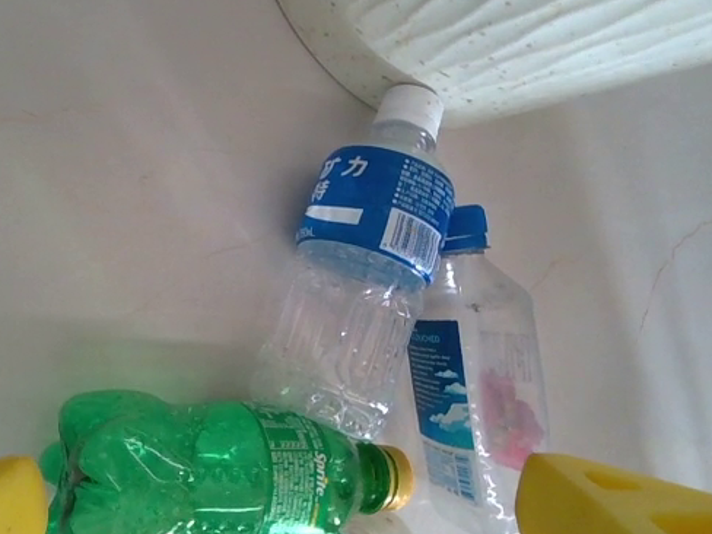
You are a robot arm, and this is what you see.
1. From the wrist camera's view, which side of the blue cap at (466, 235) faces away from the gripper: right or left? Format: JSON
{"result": "right"}
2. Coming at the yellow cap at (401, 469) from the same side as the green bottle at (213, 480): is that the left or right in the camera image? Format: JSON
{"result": "left"}
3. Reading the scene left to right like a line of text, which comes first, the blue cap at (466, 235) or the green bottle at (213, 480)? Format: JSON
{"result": "the green bottle"}
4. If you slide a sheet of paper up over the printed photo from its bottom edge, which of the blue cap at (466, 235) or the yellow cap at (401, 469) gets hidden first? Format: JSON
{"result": "the yellow cap"}
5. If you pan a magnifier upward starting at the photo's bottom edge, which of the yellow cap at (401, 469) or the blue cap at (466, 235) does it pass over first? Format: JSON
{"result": "the yellow cap"}
